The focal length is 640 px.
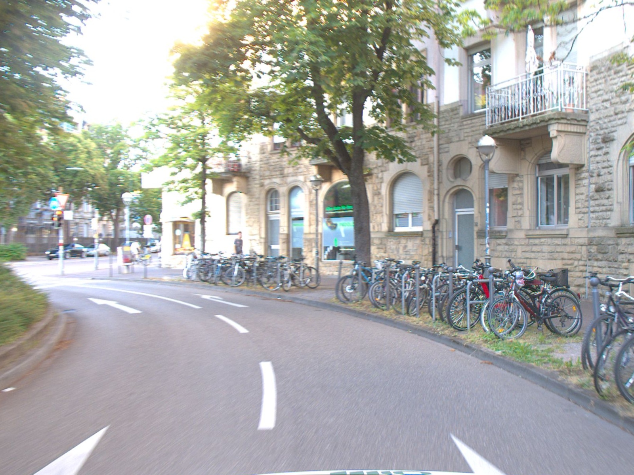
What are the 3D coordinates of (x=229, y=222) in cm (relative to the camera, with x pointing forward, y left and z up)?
(3171, 432, 70)

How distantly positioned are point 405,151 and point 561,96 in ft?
17.3

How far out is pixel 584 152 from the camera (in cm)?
1545

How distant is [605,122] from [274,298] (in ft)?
33.4

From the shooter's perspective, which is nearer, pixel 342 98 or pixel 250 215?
pixel 342 98

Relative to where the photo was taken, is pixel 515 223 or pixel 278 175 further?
pixel 278 175

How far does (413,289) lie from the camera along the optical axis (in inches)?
513

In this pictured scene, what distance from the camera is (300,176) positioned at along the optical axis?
27923 mm

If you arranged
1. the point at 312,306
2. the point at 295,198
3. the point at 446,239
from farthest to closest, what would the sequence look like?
the point at 295,198 → the point at 446,239 → the point at 312,306

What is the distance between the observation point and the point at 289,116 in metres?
20.8

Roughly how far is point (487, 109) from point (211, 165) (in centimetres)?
1653

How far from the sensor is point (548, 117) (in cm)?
1522

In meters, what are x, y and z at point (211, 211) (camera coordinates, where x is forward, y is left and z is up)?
(32.20, 5.23, 1.24)

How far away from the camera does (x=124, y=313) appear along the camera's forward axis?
50.6ft

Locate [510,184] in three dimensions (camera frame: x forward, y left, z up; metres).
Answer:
(18.06, -5.54, 1.44)

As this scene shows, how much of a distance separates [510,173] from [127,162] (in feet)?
225

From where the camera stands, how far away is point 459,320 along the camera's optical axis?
1085 centimetres

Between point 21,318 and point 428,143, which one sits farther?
point 428,143

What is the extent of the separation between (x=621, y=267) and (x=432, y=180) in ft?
26.7

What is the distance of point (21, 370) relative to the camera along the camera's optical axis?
8.06m

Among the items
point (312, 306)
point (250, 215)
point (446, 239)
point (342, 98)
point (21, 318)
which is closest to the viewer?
point (21, 318)

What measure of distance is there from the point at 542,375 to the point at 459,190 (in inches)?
536

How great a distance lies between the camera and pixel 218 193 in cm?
3153
